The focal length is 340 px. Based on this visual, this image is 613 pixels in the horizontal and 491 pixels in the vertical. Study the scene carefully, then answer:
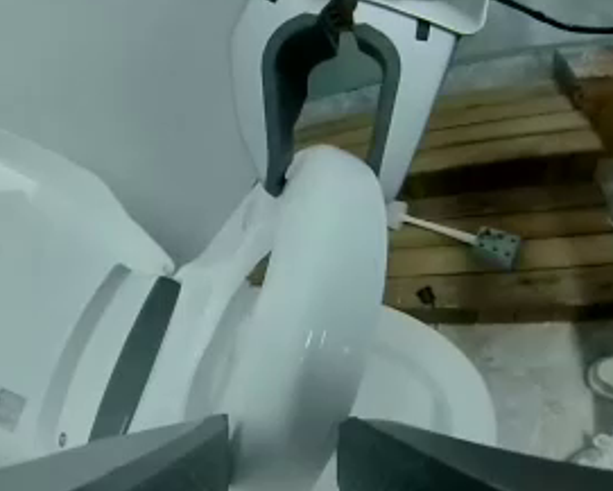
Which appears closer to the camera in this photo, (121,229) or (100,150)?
(121,229)

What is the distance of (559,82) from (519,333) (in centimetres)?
73.3

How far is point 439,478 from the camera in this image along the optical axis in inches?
2.31

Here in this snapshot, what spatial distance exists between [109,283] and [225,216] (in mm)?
497

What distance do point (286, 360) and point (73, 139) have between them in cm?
67.7

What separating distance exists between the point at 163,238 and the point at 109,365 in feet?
1.254

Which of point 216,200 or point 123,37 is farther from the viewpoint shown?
point 216,200

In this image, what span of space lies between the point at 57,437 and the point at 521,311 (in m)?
0.894

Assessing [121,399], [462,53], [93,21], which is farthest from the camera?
[462,53]

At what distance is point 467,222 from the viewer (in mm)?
841

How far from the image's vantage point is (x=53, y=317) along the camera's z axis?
0.415 meters

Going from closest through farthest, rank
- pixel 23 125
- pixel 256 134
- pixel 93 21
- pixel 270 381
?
pixel 270 381
pixel 256 134
pixel 23 125
pixel 93 21

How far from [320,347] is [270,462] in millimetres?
43

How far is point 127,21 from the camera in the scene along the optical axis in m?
0.673

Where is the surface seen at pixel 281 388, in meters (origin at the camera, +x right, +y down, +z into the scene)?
(-0.007, 0.045, 0.101)

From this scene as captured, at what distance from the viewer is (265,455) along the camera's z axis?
3.92 inches

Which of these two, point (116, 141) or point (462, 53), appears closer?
point (116, 141)

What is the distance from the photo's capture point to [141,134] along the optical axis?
2.324ft

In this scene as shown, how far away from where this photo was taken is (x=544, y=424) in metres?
0.598

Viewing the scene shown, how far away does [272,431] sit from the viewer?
0.100 metres

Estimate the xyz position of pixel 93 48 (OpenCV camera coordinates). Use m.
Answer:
(-0.446, -0.424, 0.596)

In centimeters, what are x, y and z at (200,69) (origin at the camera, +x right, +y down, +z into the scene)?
(-30.4, -51.6, 90.6)

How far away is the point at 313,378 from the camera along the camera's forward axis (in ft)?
0.336
